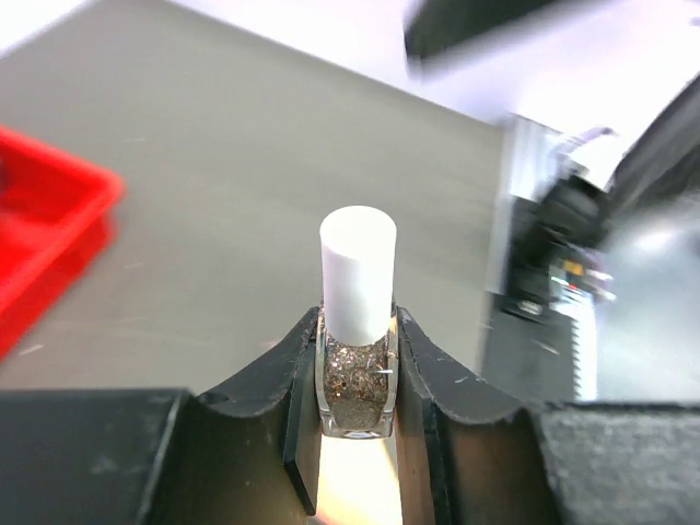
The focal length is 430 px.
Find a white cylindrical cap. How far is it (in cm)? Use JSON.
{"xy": [358, 234], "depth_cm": 8.4}
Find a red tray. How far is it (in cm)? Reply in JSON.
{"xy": [57, 197], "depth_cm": 41.5}
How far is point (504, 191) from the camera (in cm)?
62.9
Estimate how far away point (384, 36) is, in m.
0.68
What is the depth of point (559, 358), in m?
0.48
